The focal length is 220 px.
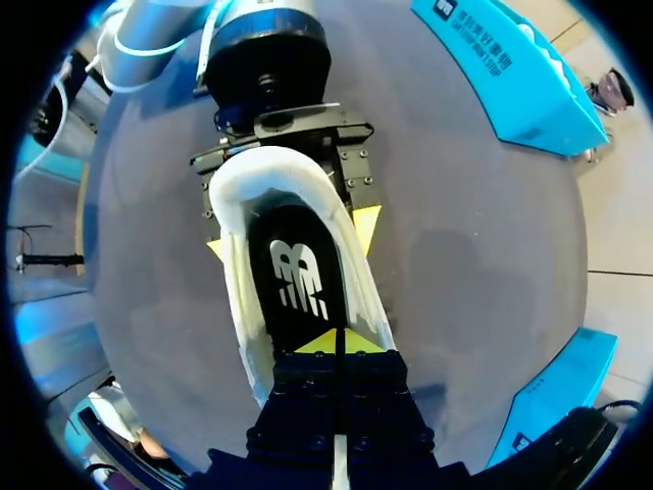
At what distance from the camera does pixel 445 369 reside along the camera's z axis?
0.194 meters

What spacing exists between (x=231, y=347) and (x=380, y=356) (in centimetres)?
15.7

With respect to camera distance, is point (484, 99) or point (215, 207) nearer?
point (215, 207)

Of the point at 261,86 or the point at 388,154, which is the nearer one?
the point at 261,86

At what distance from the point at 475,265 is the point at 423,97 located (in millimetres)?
204

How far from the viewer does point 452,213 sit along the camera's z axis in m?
0.195

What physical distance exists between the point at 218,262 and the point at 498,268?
0.295 meters

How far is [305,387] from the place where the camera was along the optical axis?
2.73 inches

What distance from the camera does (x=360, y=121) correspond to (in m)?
0.128

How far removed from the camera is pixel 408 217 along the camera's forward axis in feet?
0.622

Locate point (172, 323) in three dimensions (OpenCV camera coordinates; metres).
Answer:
(-0.176, 0.075, 0.164)

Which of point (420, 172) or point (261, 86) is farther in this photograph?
point (420, 172)

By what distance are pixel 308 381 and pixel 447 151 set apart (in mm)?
239

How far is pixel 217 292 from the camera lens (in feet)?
0.561

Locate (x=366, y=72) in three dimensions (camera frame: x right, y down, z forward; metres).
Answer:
(0.030, -0.210, 0.188)

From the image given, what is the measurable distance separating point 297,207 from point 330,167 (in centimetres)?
7.6

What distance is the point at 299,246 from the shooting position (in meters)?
0.130

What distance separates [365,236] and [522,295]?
24.6 centimetres

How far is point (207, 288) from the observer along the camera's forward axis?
17.0cm

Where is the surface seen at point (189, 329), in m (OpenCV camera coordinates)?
(-0.153, 0.079, 0.166)

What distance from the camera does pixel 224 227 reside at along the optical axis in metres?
0.080
